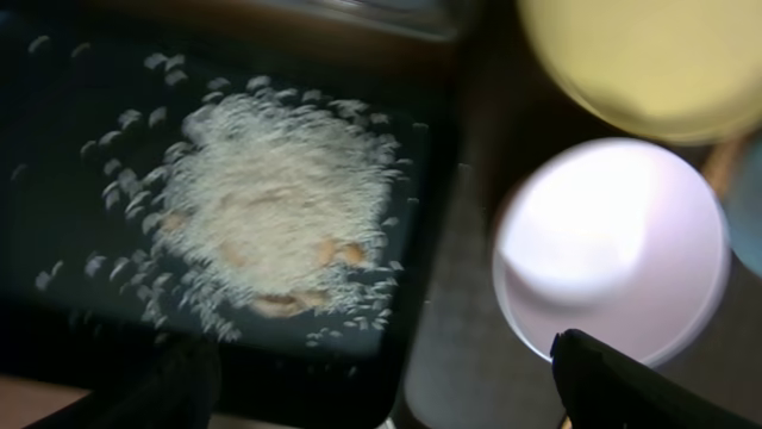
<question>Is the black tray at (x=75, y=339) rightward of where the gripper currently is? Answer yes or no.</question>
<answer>no</answer>
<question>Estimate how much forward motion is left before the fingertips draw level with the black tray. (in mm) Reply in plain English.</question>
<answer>That'd be 100 mm.</answer>
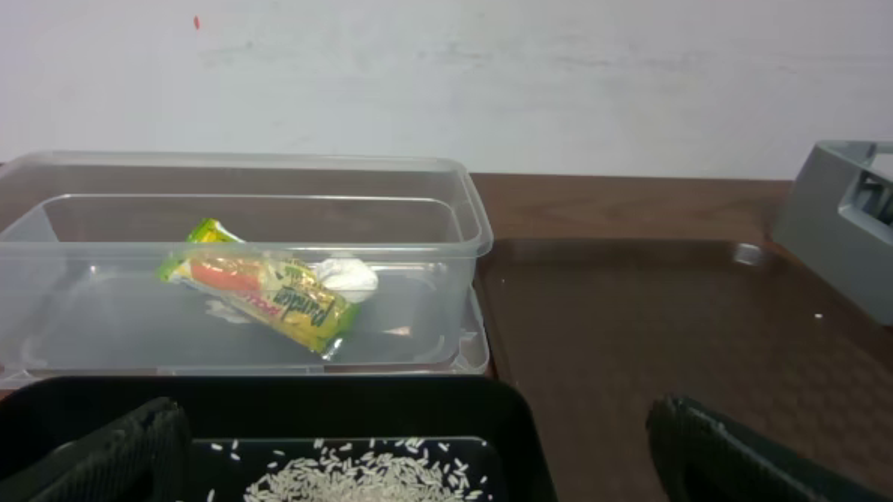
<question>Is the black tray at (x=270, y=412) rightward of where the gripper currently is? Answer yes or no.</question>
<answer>no</answer>
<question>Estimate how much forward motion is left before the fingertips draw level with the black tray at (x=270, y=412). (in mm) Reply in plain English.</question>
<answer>That'd be 130 mm.</answer>
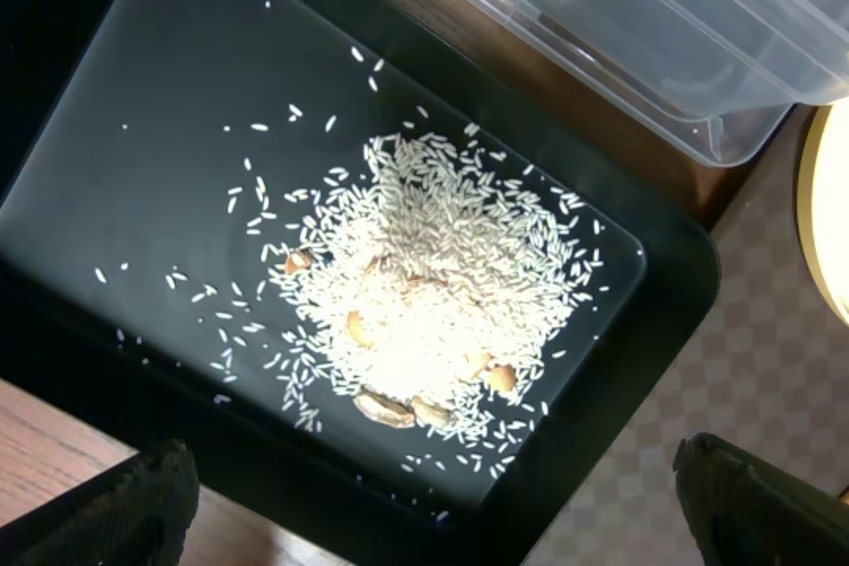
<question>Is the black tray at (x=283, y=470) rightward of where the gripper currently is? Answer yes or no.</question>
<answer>no</answer>
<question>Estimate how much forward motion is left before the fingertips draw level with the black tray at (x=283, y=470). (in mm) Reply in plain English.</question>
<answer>That'd be 93 mm.</answer>
